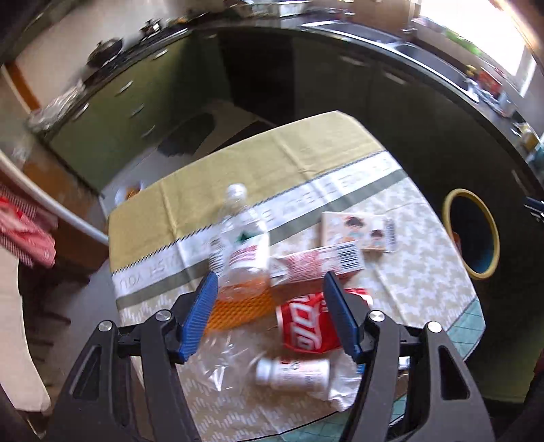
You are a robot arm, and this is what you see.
### Are the camera and the surface at (x=207, y=336) more than 0.2 metres apart?
a: Yes
b: No
a

### What distance is the surface at (x=259, y=159) from the camera at?
a: 0.168 metres
b: 1.662 metres
c: 0.361 metres
d: 0.774 metres
c

### how far the surface at (x=334, y=370) from the surface at (x=174, y=236)
a: 0.309 metres
b: 0.433 metres
a

### Estimate the distance from the camera to the surface at (x=237, y=176).
a: 0.239 metres
b: 0.350 metres
c: 0.748 metres
d: 0.511 metres
b

### Quick one: depth of the surface at (x=174, y=236)?
a: 0.163 metres
b: 0.085 metres
c: 0.314 metres
c

### How far does the camera sit from the surface at (x=138, y=244)?
a: 0.491 metres
b: 0.314 metres
b

### Distance of the surface at (x=334, y=370) from the lens?
a: 0.798 metres
b: 0.213 metres
c: 0.413 metres
b

### Not the pixel distance, the real one: how far is the surface at (x=237, y=176) from the surface at (x=259, y=159)?
a: 0.081 metres
b: 0.127 metres
c: 0.052 metres
c

